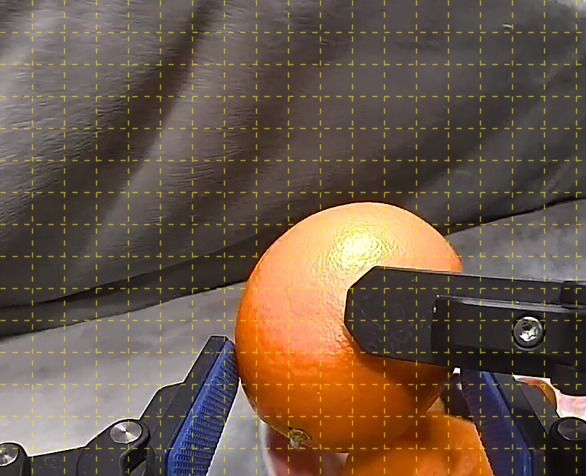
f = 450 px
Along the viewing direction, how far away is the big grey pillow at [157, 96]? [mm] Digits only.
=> 157
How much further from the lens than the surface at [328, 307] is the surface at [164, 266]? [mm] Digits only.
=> 113
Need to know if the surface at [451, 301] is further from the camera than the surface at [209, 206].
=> no
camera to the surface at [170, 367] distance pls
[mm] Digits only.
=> 206
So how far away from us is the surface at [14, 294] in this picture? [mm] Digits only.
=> 193
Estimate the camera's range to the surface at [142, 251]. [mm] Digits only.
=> 202
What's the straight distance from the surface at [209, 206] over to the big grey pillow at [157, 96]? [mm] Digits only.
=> 59
